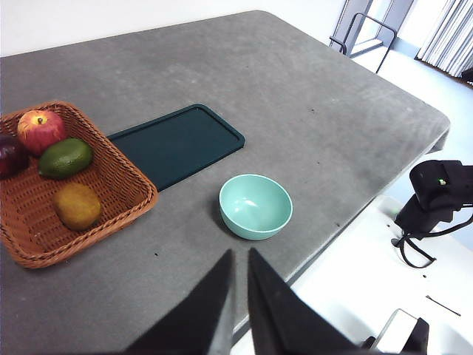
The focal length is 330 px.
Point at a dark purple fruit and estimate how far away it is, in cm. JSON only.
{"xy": [13, 154], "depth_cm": 51.0}
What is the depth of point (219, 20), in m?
1.136
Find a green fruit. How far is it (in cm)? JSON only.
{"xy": [68, 157], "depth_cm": 52.4}
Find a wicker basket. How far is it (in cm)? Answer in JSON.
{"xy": [37, 239], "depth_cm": 47.1}
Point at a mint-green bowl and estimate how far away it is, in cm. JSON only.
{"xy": [255, 203], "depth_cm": 59.2}
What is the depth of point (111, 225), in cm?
45.0
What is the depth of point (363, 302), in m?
0.509
